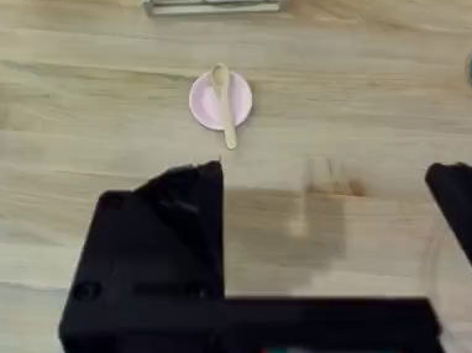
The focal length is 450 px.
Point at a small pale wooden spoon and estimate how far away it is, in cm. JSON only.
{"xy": [220, 73], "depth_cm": 57.1}
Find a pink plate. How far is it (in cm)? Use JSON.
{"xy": [204, 103], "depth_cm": 57.1}
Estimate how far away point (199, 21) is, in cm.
59.5
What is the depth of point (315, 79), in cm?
58.2
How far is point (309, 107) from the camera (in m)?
0.575
